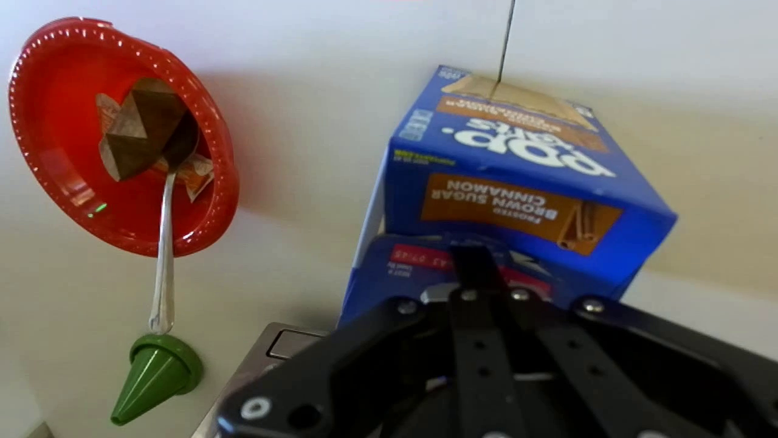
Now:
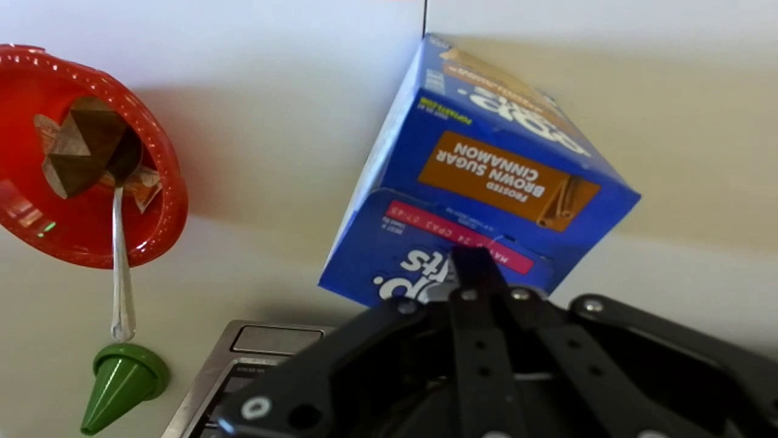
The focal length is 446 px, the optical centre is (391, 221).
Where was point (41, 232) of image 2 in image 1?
[91, 213]
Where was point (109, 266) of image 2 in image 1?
[154, 254]
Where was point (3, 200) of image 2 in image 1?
[59, 177]
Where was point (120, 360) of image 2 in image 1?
[156, 351]
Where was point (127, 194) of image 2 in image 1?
[179, 182]
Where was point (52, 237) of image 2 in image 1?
[101, 219]
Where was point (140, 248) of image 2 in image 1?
[186, 238]
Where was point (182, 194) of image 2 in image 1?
[233, 185]
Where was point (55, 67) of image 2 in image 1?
[119, 42]
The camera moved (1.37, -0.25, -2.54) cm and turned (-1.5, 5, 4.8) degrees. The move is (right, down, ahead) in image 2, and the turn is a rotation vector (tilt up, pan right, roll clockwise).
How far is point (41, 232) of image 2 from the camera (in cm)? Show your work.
In image 1: (91, 213)
Lens distortion: small
Corrected for the turn = (91, 213) rotated by (1.5, -5, -4.8) degrees = (31, 229)
Disparity in x = 31 − 41 = -10 px
Pixels from centre = 31 − 391 = -360 px
Depth = (focal length × move right − pixels from centre × move ahead) ÷ disparity = (446 × 1.37 − (-360) × (-2.54)) ÷ (-10) = (611.02 − 914.4) ÷ (-10) = -303.38 ÷ (-10) = 30.3 cm
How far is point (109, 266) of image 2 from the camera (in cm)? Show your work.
In image 1: (154, 254)
Lens distortion: small
Corrected for the turn = (154, 254) rotated by (1.5, -5, -4.8) degrees = (106, 266)
Disparity in x = 106 − 109 = -3 px, too small to triangulate
Estimated depth ≈ 31.9 cm
